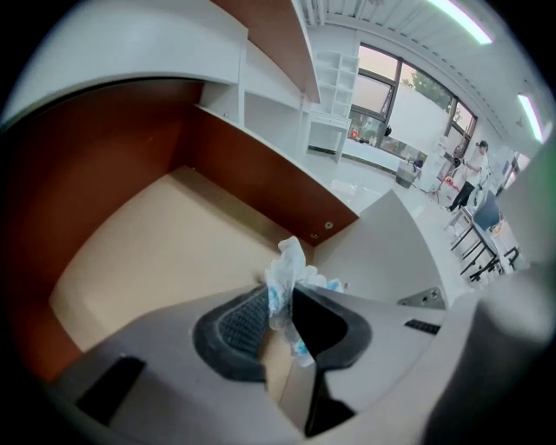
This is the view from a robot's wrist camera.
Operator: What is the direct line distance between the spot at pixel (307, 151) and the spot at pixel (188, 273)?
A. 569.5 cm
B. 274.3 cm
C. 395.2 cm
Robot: B.
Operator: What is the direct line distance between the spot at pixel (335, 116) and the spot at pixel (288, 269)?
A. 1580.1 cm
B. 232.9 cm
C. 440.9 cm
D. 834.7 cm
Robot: B.
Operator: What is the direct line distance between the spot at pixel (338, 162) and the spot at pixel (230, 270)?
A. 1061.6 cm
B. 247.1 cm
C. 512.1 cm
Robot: B.
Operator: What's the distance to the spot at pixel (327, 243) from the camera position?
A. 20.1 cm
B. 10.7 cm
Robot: A.
